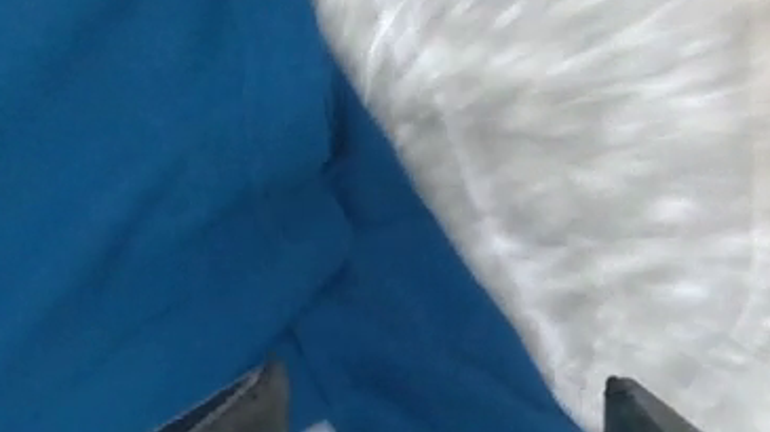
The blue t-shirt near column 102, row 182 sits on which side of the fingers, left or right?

Looks like left.

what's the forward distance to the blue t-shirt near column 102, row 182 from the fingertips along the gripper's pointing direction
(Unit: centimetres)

10.5 cm ahead.

